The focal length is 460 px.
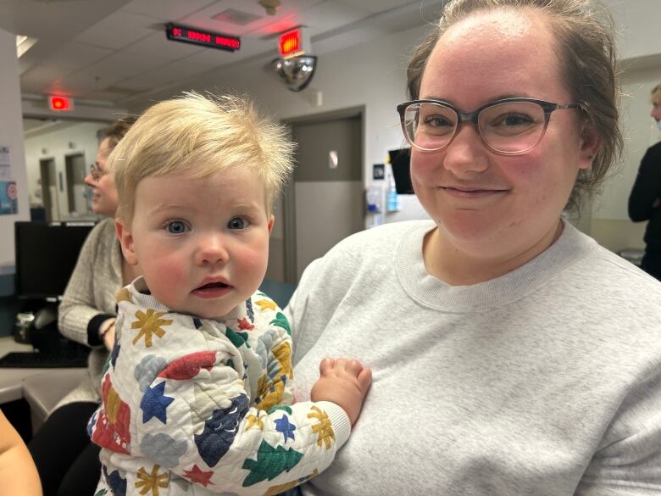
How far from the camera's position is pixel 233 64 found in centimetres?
576

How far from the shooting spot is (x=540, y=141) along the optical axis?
2.38ft

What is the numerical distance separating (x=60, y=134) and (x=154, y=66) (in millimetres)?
6101

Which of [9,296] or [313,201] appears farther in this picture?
[313,201]

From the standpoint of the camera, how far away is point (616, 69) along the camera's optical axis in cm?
85

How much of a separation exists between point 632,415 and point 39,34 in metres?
5.37

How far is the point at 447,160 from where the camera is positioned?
77cm

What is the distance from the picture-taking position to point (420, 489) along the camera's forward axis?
2.33 feet

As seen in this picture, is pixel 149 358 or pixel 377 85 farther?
pixel 377 85

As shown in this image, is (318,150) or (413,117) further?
(318,150)

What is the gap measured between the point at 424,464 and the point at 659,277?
252 cm

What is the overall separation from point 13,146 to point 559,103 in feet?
16.0

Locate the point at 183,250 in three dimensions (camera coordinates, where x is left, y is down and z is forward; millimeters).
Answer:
(226, 4, 709)

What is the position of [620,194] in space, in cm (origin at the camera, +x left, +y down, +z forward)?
(-208, -38, 331)

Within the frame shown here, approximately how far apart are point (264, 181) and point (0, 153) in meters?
4.49

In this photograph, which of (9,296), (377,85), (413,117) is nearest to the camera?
(413,117)

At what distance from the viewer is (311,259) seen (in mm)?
5840

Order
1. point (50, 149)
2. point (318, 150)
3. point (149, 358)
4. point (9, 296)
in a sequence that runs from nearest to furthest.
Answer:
point (149, 358) → point (9, 296) → point (318, 150) → point (50, 149)

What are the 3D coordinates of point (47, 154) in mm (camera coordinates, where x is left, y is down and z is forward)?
(6793, -2241, 11086)

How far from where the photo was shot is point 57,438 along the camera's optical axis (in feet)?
5.03

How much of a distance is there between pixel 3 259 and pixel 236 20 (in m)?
3.07

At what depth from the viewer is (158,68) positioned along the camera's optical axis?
5859 mm

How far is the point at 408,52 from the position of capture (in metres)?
1.14
